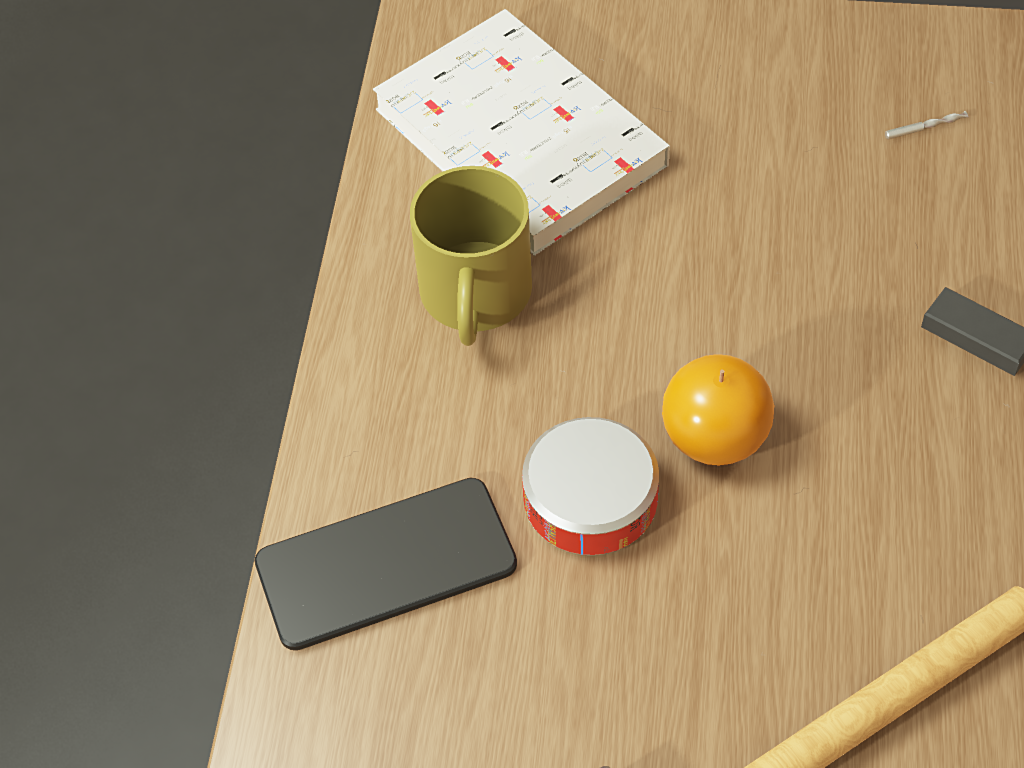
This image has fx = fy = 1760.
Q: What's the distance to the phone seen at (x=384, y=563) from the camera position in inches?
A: approx. 42.9 inches
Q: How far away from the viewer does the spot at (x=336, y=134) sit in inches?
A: approx. 91.1 inches
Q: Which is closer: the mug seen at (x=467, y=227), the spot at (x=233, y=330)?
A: the mug seen at (x=467, y=227)
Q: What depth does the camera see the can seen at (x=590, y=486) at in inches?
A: approx. 42.7 inches
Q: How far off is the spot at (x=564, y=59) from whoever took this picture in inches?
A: approx. 51.5 inches
